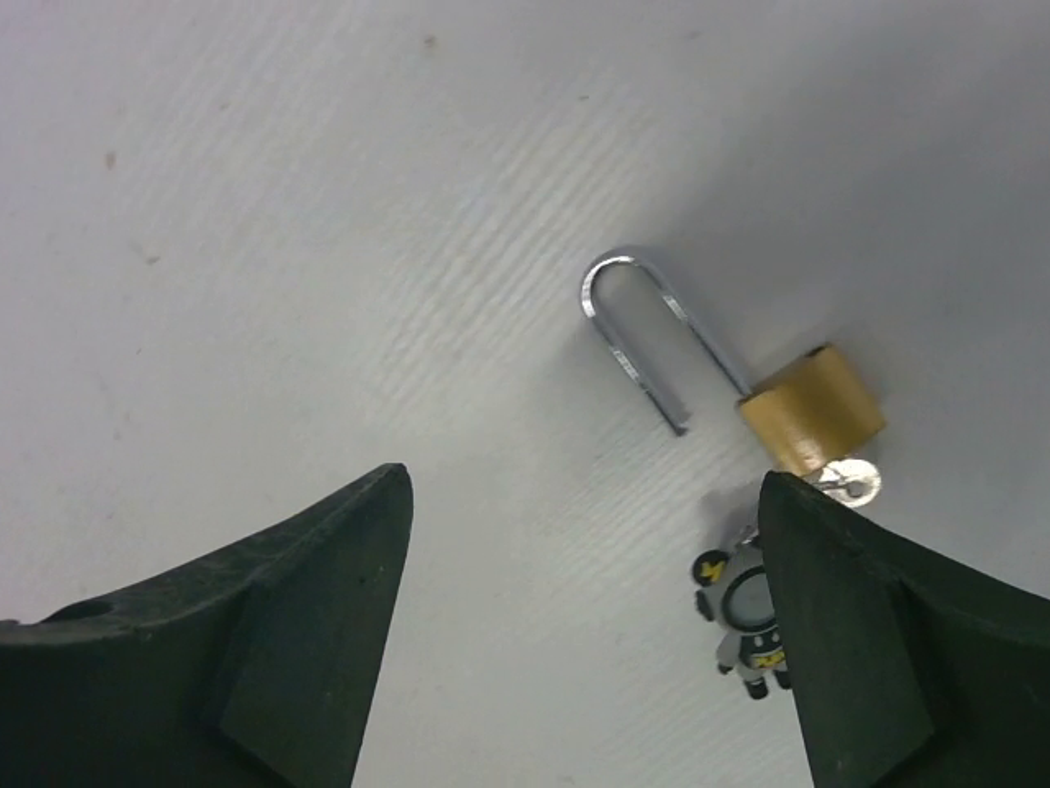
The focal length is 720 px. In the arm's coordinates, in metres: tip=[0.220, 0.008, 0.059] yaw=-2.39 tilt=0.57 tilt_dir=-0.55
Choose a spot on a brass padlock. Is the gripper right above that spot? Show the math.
Brass padlock: pixel (812, 414)
Going straight down, the gripper lands at: (621, 388)
Error right in the picture ≈ 0.052 m
Error up in the picture ≈ -0.001 m
Picture right, in the arm's axes = (cos(yaw), sin(yaw)) = (cos(-2.39), sin(-2.39)) = (-0.731, -0.683)
Picture up, in the arm's axes = (-sin(yaw), cos(yaw)) = (0.683, -0.731)
Move = error right * picture right + error up * picture up = 0.052 * (-0.731, -0.683) + (-0.001) * (0.683, -0.731) = (-0.039, -0.035) m
Goal = tip + move = (0.220, 0.008) + (-0.039, -0.035) = (0.181, -0.027) m
Length of the move = sqrt((-0.039)^2 + (-0.035)^2) = 0.052 m
Lined up (within 0.02 m)? 0.052 >= 0.02, so no
